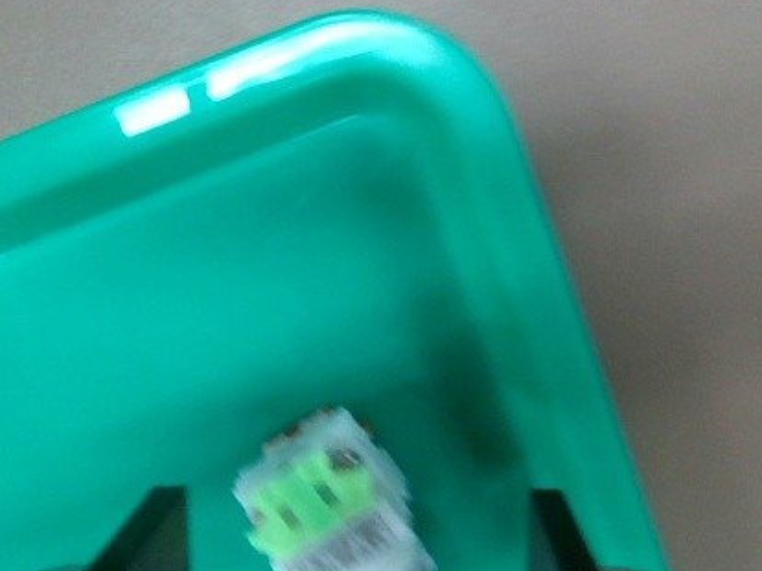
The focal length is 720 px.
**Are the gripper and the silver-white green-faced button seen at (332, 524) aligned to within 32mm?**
Yes

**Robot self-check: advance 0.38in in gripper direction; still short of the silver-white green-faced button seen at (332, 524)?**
Yes

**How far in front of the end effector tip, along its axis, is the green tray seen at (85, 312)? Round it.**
0.04m

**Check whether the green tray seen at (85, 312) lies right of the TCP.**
No

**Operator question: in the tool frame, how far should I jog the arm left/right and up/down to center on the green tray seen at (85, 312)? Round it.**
0.08m left, then 0.04m up

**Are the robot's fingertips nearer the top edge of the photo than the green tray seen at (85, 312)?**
No

